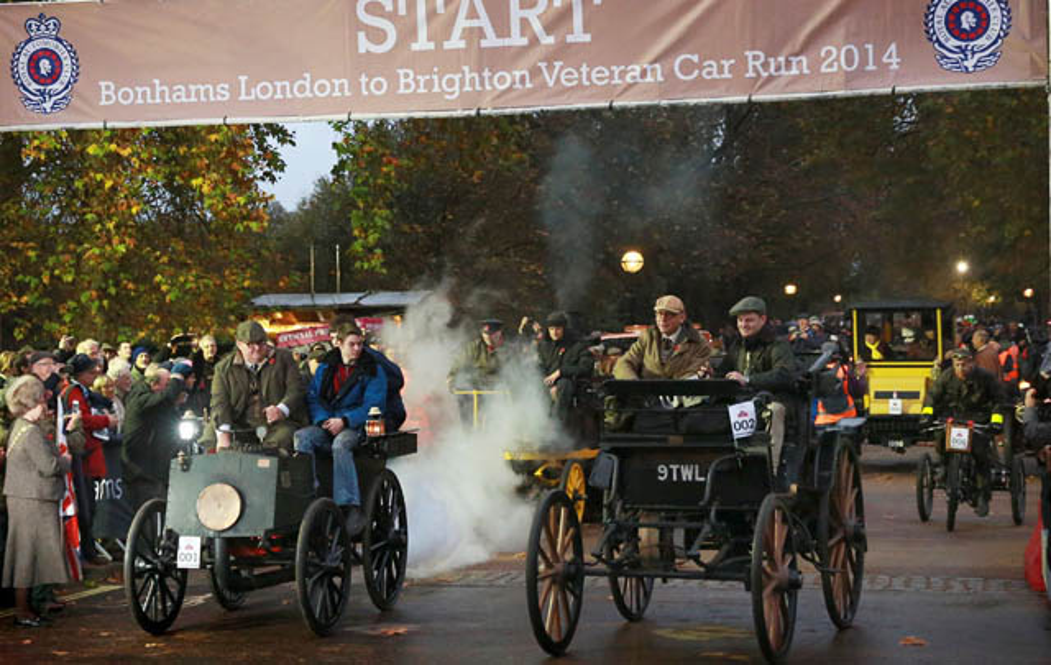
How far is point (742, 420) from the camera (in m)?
8.91
